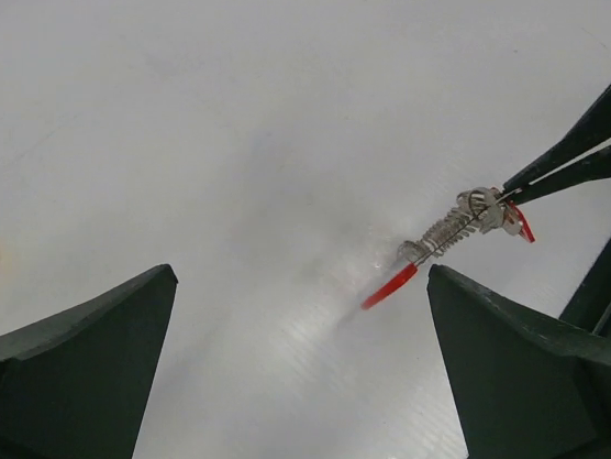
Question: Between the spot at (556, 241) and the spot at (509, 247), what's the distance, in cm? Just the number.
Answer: 4.7

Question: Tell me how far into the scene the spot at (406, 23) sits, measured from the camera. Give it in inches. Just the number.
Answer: 18.4

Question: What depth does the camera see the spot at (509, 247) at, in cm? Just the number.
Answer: 38.7

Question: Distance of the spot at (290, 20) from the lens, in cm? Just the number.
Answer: 45.6

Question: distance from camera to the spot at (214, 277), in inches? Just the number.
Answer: 14.1

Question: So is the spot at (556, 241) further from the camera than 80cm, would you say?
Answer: No

